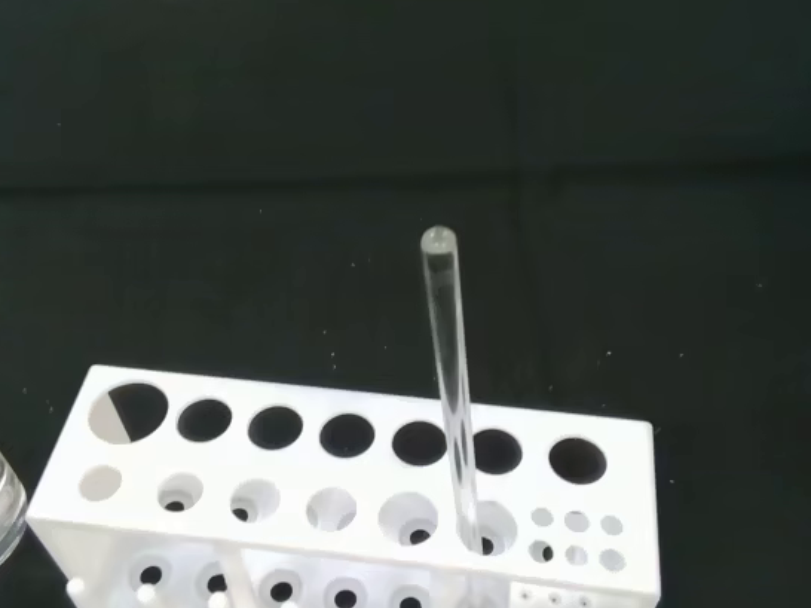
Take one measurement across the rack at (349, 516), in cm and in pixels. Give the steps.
Real size ≈ 22.6 cm
Edges: (28, 522), (657, 522)
Size in pixels = 657 - 28 = 629 px
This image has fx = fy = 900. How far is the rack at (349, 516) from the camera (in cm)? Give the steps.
Distance = focal length * real size / size in pixels = 900 * 22.6 / 629 = 32.3 cm
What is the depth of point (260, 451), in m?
0.344
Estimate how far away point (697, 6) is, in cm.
68.8
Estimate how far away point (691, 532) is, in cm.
41.7
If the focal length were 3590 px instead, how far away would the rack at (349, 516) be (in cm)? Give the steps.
Distance = focal length * real size / size in pixels = 3590 * 22.6 / 629 = 129.0 cm
